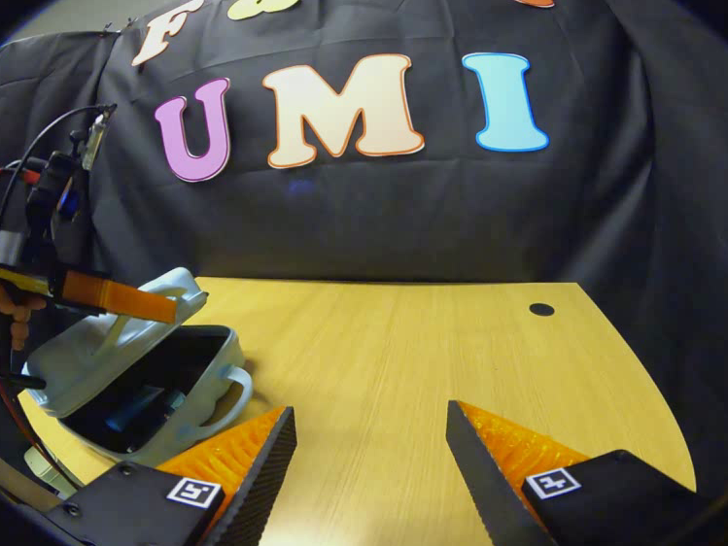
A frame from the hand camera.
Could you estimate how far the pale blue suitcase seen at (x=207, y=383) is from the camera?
~38.1 centimetres

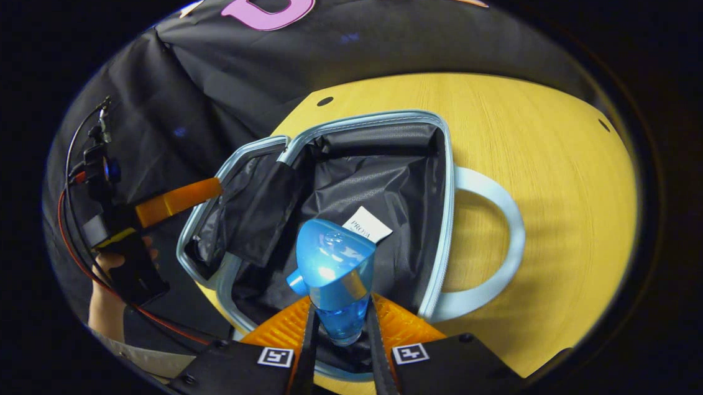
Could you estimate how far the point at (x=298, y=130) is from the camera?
~48.3 centimetres

